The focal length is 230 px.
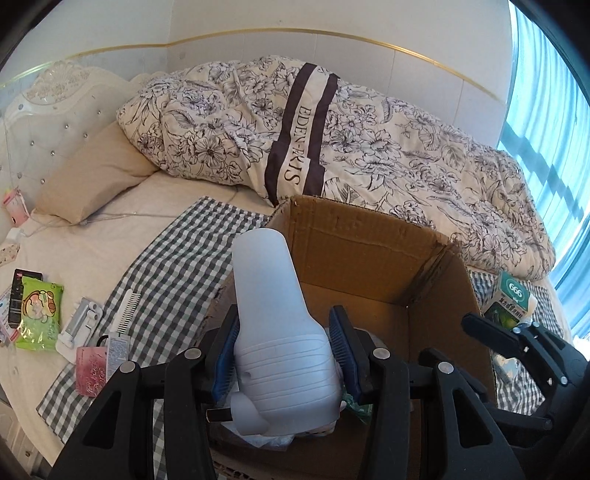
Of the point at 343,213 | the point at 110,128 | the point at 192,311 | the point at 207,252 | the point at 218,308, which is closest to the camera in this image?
the point at 218,308

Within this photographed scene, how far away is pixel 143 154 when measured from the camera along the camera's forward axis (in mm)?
544

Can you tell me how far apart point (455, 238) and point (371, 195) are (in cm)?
21.4

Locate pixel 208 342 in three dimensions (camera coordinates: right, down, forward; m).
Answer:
(-0.032, 0.037, 0.086)

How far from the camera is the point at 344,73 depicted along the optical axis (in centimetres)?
82.9

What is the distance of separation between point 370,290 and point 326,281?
0.225 ft

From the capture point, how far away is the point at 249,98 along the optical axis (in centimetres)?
57.8

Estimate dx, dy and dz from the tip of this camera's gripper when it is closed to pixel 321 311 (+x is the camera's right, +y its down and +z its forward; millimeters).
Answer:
(51, 48, 180)

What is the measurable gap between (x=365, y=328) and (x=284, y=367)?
0.839 feet

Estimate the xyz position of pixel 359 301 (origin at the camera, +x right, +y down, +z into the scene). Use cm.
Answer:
(11.1, 7.3, 32.5)

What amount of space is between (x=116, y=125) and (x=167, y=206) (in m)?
0.45

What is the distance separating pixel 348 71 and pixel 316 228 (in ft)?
3.44

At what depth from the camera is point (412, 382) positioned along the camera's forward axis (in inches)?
2.53

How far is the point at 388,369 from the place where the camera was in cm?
6.7

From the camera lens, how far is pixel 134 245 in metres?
0.37

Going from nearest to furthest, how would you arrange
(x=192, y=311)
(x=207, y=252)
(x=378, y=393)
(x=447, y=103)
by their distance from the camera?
(x=378, y=393) < (x=192, y=311) < (x=207, y=252) < (x=447, y=103)

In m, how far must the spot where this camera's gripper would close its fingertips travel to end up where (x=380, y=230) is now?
0.18

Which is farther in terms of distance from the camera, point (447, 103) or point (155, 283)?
point (447, 103)

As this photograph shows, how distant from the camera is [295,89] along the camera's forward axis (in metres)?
0.55

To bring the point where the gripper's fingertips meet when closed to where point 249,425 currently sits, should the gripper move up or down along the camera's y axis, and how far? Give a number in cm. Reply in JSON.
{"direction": "down", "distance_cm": 2.8}

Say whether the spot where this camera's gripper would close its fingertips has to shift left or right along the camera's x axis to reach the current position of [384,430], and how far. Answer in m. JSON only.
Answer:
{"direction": "right", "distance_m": 0.026}

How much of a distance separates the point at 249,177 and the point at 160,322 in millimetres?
338

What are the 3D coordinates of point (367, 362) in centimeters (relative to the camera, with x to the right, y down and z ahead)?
(3.0, 4.0, 7.3)

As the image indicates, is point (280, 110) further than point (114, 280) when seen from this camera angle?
Yes

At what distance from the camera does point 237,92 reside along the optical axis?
1.878ft

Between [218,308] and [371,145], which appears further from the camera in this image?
[371,145]

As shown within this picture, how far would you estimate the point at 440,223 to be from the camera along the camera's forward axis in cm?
40.1
